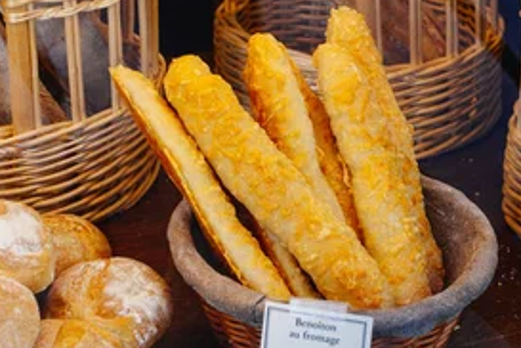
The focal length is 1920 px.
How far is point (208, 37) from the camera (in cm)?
204.3
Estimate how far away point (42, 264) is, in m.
1.487
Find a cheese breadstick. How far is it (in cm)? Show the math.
Location: (273, 186)
Endpoints: (170, 65), (376, 306)
Span in the image = √((376 - 170)² + (306 - 65)²) = 317 px
True span ≈ 24.8 cm
Depth = focal length × true span / span in the image = 1920 × 24.8 / 317 = 150.2 cm
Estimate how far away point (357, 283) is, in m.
1.493
